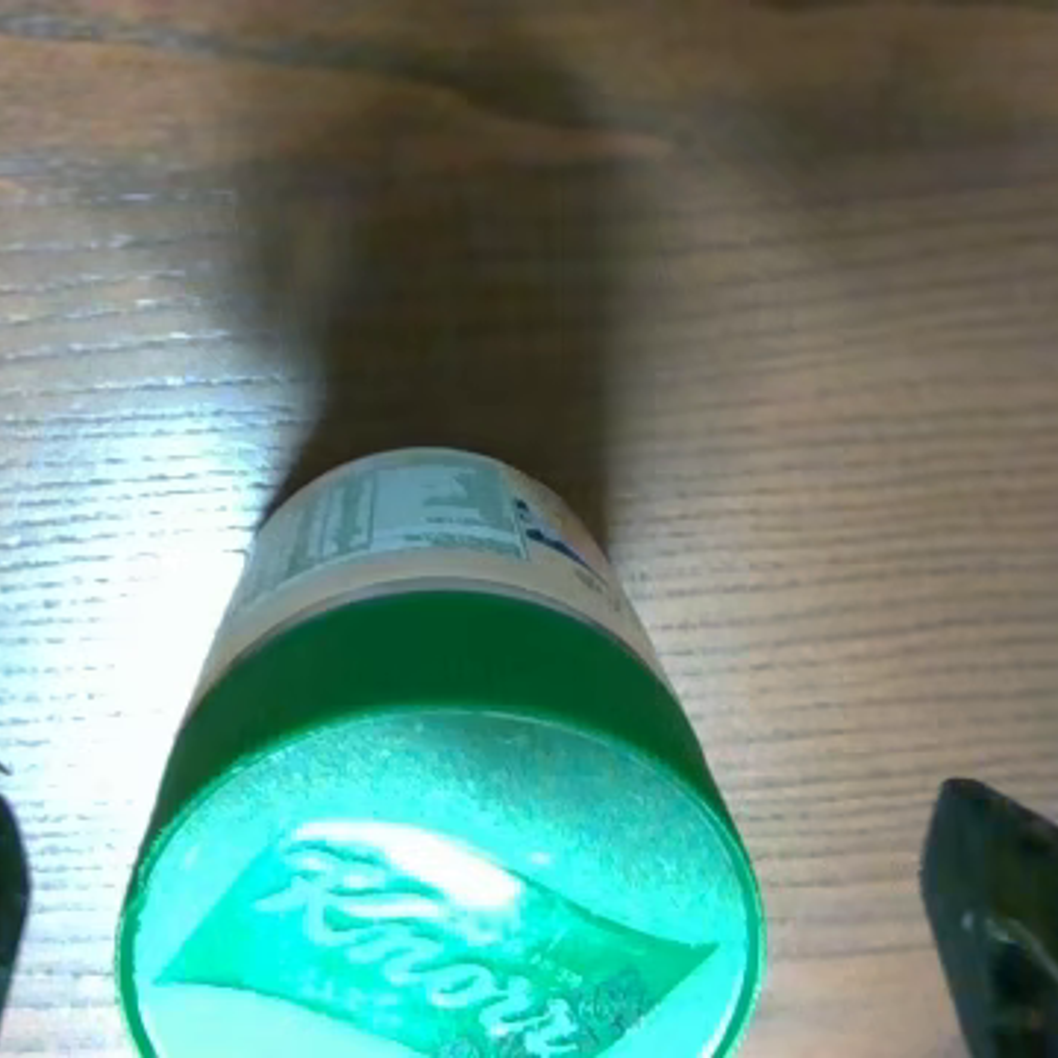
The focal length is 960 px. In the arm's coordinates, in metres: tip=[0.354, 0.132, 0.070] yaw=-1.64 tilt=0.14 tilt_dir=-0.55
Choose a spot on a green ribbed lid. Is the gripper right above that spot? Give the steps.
Green ribbed lid: pixel (445, 877)
Going straight down, the gripper lands at: (456, 874)
Gap right in the image ≈ -0.001 m
Gap up in the image ≈ 0.002 m
Image right, in the arm's axes = (cos(yaw), sin(yaw)) = (cos(-1.64), sin(-1.64)) = (-0.069, -0.998)
Image up, in the arm's axes = (-sin(yaw), cos(yaw)) = (0.998, -0.069)
Move = gap right × image right + gap up × image up = -0.001 × (-0.069, -0.998) + 0.002 × (0.998, -0.069) = (0.002, 0.001) m
Goal = tip + move = (0.354, 0.132) + (0.002, 0.001) = (0.356, 0.133) m
Distance to move = √(0.002² + 0.001²) = 0.002 m
Lined up (within 0.02 m)? 0.002 < 0.02, so yes
